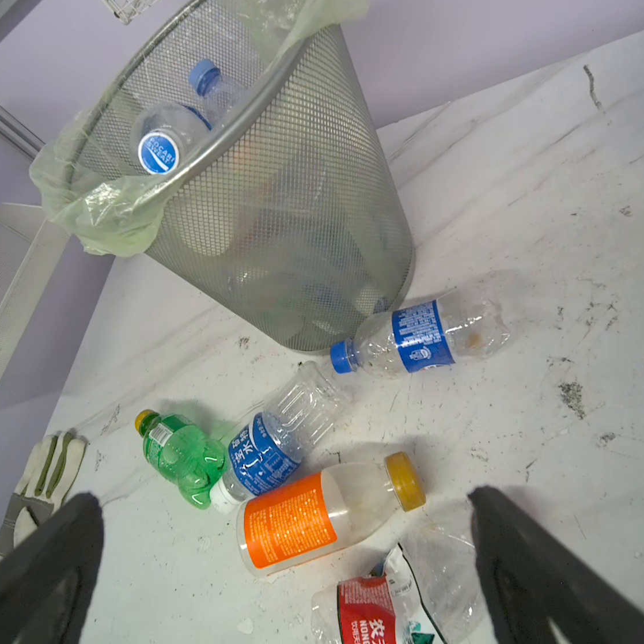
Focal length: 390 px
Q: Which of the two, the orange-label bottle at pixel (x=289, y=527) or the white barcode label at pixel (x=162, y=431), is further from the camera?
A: My answer is the white barcode label.
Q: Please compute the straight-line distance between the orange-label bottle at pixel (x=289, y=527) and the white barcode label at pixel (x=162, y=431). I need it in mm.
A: The distance is about 193 mm.
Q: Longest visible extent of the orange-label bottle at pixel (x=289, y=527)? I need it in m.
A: About 0.075 m.
